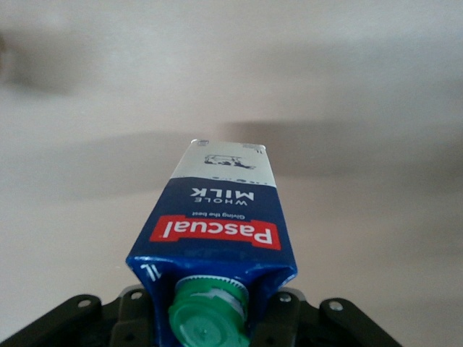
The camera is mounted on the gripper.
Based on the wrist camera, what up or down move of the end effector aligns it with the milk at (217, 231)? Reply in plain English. Roughly 4.1 cm up.
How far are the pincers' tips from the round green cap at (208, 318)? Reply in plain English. 5.9 cm away.
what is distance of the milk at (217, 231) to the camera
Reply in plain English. The milk at (217, 231) sits about 12.4 cm away.
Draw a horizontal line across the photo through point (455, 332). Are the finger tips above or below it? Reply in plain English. In the photo, the finger tips are above point (455, 332).
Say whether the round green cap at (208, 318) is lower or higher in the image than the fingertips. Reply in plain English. In the image, the round green cap at (208, 318) appears lower than the fingertips.
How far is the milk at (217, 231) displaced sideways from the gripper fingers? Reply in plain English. 0.3 cm right, roughly.
